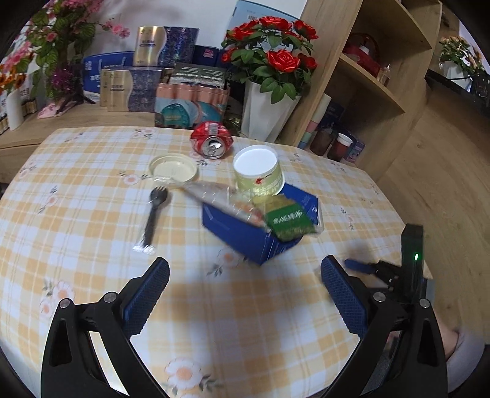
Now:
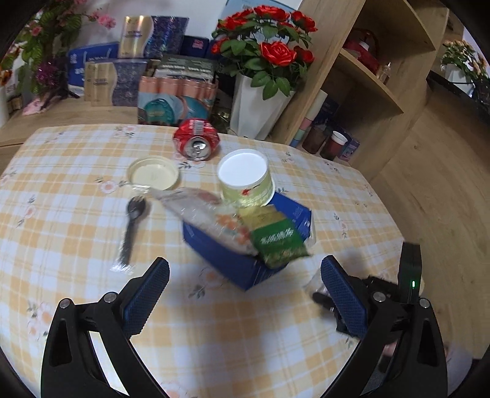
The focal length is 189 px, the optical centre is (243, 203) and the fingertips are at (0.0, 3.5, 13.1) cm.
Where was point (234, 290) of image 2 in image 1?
[249, 268]
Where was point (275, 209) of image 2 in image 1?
[285, 197]
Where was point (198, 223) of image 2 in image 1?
[217, 204]
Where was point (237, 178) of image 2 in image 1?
[251, 169]
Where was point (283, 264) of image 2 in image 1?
[294, 237]
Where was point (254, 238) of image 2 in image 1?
[267, 219]
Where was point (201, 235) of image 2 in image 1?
[219, 217]
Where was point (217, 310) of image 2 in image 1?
[234, 287]
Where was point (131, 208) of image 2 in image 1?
[154, 196]
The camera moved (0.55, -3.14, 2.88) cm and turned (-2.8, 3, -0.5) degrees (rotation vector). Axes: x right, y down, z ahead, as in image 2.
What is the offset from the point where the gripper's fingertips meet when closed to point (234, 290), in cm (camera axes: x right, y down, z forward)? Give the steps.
In image 1: (249, 268)
Lens distortion: too large to triangulate
Depth: about 22.1 cm
Right of the camera: about -1.2 cm
Down from the camera: about 11.0 cm
Offset = (right, down, depth) - fingertips = (-1.2, 11.0, 22.1) - (0.0, 3.5, 13.1) = (-1.2, 7.5, 9.0) cm
Between the fingers? no
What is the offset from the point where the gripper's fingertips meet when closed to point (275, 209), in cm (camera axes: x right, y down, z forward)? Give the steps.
In image 1: (285, 197)
Lens distortion: small
Corrected for the turn = (285, 197) rotated by (2.8, -3, 0.5) degrees = (275, 188)
Shift in y = 188 - 209 = -21 px
Pixels from centre = 188 - 203 = -15 px
Depth = (focal length * move down - pixels from centre * move ahead) / shift = (189 * (-3.14) - (-15) * 2.88) / (-21) = (-593.46 - (-43.2)) / (-21) = -550.26 / (-21) = 26.2 cm
Right of the camera = (x - centre x) * depth / focal length = (275 - 243) * 26.2 / 189 = 4.4 cm
Down from the camera = (y - centre y) * depth / focal length = (209 - 203) * 26.2 / 189 = 0.8 cm
Offset = (right, down, depth) - fingertips = (4.4, 0.8, 26.2) - (0.0, 3.5, 13.1) = (4.4, -2.7, 13.1) cm
Between the fingers? no
